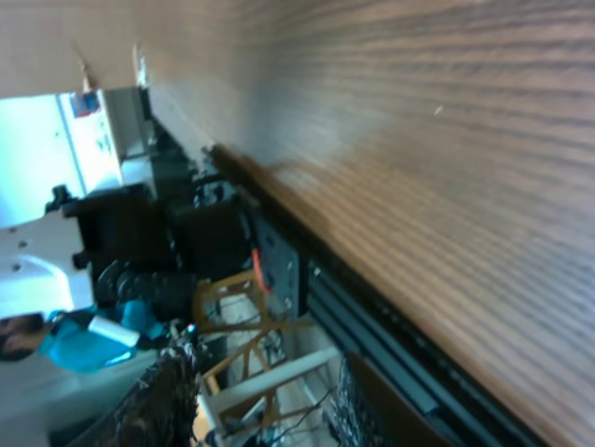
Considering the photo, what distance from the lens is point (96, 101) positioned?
3.42m

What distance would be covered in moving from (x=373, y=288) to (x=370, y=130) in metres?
0.10

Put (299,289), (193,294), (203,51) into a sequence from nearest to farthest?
(299,289) → (193,294) → (203,51)

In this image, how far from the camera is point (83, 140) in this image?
3.85 m

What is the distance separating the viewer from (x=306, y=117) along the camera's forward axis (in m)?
0.29

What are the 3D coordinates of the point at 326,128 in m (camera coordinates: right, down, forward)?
(0.019, -0.063, 0.271)

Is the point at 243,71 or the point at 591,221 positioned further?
the point at 243,71

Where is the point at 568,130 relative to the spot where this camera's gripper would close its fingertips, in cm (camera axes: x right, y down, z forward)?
(9.8, -6.6, 4.7)

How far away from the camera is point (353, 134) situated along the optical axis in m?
0.25

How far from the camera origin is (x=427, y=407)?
0.718 feet

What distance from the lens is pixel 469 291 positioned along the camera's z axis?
0.20 m

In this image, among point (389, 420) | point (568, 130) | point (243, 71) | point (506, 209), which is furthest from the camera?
point (243, 71)

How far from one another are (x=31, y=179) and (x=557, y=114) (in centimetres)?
450.7

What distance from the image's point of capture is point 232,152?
1.463 ft

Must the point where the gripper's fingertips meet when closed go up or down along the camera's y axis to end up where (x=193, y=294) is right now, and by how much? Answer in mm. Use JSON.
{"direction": "down", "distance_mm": 25}

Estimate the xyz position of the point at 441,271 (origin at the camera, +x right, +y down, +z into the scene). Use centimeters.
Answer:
(7.4, 2.4, 21.1)

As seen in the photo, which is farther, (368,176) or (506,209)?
(368,176)

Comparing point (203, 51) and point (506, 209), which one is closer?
point (506, 209)

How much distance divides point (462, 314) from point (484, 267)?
3.1 centimetres

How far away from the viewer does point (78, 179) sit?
3.94m

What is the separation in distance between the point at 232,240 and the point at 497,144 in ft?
0.79

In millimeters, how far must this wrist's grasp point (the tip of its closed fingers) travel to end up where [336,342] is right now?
206

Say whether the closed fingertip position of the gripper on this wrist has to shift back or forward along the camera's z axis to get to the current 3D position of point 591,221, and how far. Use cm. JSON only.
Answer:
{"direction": "forward", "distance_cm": 4.8}

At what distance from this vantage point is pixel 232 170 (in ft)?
1.52

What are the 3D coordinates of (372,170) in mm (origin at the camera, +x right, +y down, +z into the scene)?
(44, -31, 240)

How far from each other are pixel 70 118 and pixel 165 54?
377.9cm
